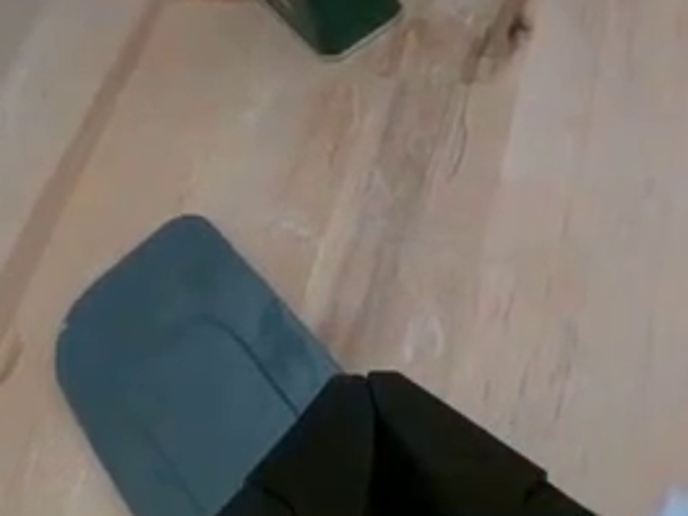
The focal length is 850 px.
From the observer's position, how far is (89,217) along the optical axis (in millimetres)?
271

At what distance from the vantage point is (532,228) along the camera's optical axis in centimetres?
23.5

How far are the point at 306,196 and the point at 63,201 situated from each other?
8.5 cm

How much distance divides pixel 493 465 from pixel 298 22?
0.23 m

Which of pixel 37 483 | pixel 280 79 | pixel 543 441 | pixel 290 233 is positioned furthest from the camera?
pixel 280 79

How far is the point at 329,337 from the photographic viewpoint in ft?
0.75

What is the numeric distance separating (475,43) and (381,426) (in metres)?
0.21

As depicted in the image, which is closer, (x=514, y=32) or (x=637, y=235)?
(x=637, y=235)

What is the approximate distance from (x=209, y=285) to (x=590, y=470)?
0.365ft

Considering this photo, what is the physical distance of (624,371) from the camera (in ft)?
0.69

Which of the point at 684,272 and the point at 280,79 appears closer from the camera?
the point at 684,272

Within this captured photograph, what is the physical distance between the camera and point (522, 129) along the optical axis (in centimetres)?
25.2

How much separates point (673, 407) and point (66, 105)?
222 mm

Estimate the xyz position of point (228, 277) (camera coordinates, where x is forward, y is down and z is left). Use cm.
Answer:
(23.9, 0.6, 3.4)

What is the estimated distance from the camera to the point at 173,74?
29.6 cm

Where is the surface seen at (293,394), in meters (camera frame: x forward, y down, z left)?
(0.216, 0.035, 0.014)

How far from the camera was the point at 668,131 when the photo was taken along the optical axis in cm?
24.2

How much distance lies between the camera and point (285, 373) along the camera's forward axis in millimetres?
220

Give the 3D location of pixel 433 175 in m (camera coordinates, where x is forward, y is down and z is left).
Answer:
(0.250, -0.024, -0.025)

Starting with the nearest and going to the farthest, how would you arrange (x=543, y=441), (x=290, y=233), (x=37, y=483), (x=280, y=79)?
(x=543, y=441)
(x=37, y=483)
(x=290, y=233)
(x=280, y=79)

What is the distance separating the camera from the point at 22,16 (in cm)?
33.3

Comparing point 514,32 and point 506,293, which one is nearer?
point 506,293

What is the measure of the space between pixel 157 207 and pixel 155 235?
1.6 cm
